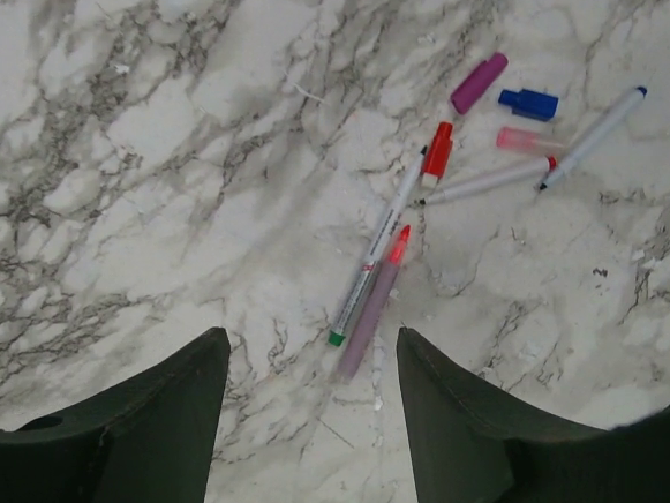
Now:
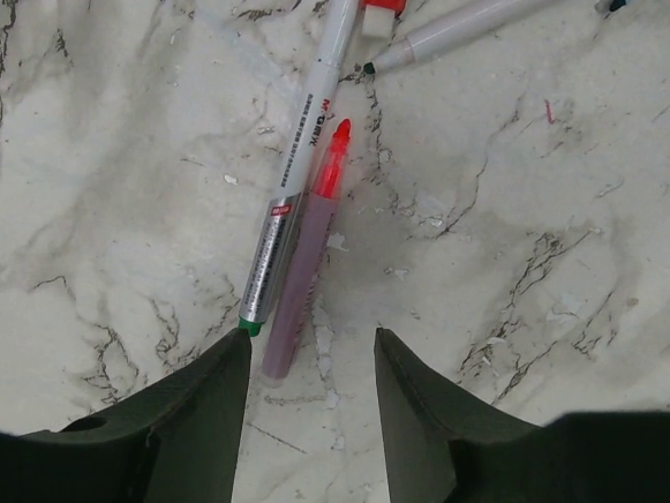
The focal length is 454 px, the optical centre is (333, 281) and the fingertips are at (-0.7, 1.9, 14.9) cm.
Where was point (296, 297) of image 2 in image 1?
[367, 324]
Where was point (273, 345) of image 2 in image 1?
[349, 353]
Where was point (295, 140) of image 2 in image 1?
[381, 231]
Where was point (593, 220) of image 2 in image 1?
[542, 296]
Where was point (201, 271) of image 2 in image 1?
[309, 303]
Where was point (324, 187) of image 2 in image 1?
[393, 258]
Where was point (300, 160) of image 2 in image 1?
[382, 242]
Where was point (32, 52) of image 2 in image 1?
[248, 175]
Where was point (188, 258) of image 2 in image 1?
[303, 294]
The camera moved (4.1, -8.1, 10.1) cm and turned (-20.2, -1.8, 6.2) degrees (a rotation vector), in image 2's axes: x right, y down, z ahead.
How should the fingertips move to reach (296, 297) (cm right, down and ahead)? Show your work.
Match in image 1: (367, 324)
Lens distortion: small
Without the rotation = (367, 324) rotated by (20.2, 1.8, -6.2) degrees = (378, 156)
Shift in y = 156 - 297 = -141 px
Pixels from centre = 156 - 281 = -125 px
Depth = (focal length * move down - pixels from centre * move ahead) / shift = (454 * (-8.1) - (-125) * 10.1) / (-141) = (-3677.4 - (-1262.5)) / (-141) = -2414.9 / (-141) = 17.1 cm
Right of the camera = (x - centre x) * depth / focal length = (296 - 333) * 17.1 / 454 = -1.4 cm
Down from the camera = (y - centre y) * depth / focal length = (297 - 281) * 17.1 / 454 = 0.6 cm
Offset = (right, down, depth) - fingertips = (-1.4, 0.6, 17.1) - (-0.7, 1.9, 14.9) = (-0.7, -1.3, 2.2) cm
If I closed now, would that point be between the fingertips? no
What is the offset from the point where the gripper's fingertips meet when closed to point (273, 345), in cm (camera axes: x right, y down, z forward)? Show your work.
Match in image 1: (349, 353)
Lens distortion: small
Without the rotation = (349, 353) rotated by (20.2, 1.8, -6.2) degrees = (363, 189)
Shift in y = 189 - 345 = -156 px
Pixels from centre = 189 - 281 = -92 px
Depth = (focal length * move down - pixels from centre * move ahead) / shift = (454 * (-8.1) - (-92) * 10.1) / (-156) = (-3677.4 - (-929.2)) / (-156) = -2748.2 / (-156) = 17.6 cm
Right of the camera = (x - centre x) * depth / focal length = (273 - 333) * 17.6 / 454 = -2.3 cm
Down from the camera = (y - centre y) * depth / focal length = (345 - 281) * 17.6 / 454 = 2.5 cm
Offset = (right, down, depth) - fingertips = (-2.3, 2.5, 17.6) - (-0.7, 1.9, 14.9) = (-1.6, 0.6, 2.7) cm
If I closed now, would that point be between the fingertips? no
